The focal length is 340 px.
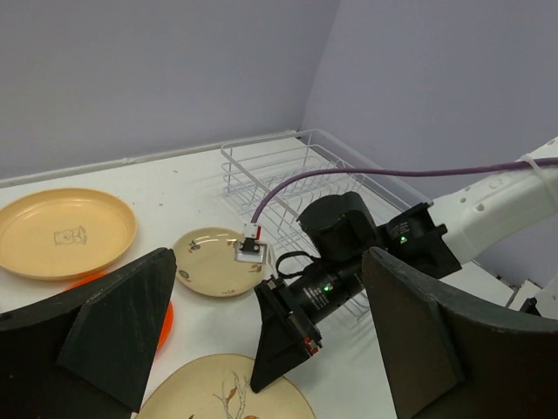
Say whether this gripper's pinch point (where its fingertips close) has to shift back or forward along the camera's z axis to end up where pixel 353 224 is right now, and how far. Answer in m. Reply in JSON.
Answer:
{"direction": "forward", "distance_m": 0.204}

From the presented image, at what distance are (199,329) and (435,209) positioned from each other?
1.101ft

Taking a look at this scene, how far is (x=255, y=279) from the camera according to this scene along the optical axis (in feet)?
1.799

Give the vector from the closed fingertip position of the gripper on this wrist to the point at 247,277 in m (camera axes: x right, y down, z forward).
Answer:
(-0.050, 0.084, 0.402)

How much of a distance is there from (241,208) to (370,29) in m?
0.561

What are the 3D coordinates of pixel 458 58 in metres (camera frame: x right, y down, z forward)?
(0.379, -0.334, 0.724)

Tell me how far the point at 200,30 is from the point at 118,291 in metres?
0.709

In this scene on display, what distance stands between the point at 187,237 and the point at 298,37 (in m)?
0.605

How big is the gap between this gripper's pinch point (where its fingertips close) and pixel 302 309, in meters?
0.238

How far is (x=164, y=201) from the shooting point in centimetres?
65.0

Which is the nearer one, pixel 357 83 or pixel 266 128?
pixel 357 83

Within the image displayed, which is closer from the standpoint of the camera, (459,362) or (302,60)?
(459,362)

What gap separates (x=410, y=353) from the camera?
9.7 centimetres

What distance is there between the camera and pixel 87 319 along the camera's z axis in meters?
0.085

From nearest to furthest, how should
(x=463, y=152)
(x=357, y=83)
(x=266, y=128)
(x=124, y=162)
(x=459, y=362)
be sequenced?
(x=459, y=362), (x=124, y=162), (x=463, y=152), (x=357, y=83), (x=266, y=128)

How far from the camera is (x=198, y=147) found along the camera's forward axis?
33.19 inches

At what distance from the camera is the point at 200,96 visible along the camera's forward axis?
2.558 feet

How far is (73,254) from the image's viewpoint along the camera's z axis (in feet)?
1.638

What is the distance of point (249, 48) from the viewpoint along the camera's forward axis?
2.582 ft

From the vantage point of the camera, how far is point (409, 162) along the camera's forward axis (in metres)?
0.868

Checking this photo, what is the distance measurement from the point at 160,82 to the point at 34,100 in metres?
0.226

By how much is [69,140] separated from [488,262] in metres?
0.938

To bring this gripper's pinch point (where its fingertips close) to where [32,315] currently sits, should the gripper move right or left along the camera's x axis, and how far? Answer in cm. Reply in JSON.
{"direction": "left", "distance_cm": 5.0}

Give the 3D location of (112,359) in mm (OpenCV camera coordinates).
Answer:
(-48, 41, 97)

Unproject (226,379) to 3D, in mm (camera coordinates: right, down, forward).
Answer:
(-66, 197, 408)

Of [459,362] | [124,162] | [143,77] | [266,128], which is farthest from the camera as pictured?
[266,128]
